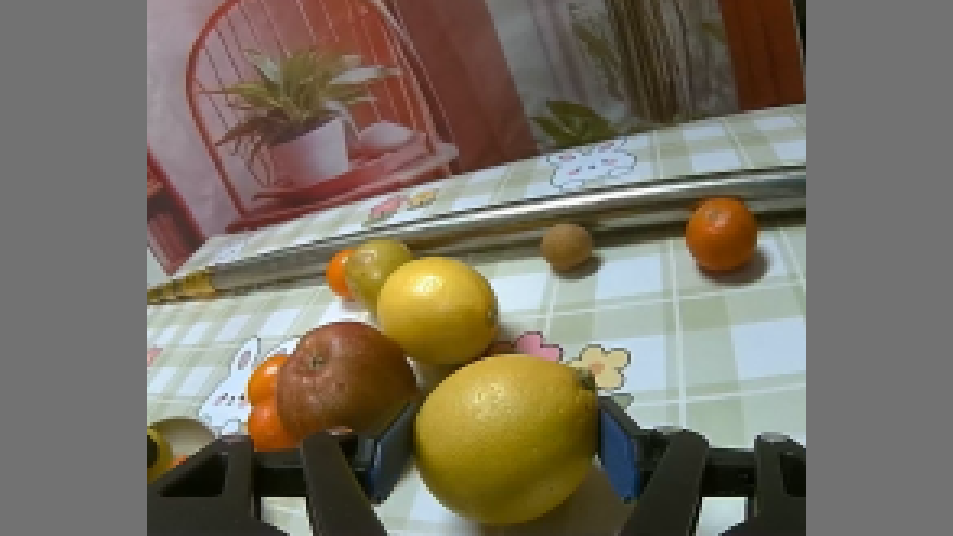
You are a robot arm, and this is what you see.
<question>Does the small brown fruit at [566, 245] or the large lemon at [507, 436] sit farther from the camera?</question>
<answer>small brown fruit</answer>
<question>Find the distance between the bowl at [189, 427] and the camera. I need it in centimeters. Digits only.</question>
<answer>25.0</answer>
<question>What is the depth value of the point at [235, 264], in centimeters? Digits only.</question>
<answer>43.9</answer>
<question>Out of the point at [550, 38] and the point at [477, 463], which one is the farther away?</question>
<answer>point at [550, 38]</answer>
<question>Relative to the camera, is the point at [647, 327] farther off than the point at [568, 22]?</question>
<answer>no</answer>
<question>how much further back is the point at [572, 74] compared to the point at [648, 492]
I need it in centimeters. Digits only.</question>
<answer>51.9</answer>
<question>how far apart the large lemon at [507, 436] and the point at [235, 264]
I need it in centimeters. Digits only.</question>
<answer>41.5</answer>
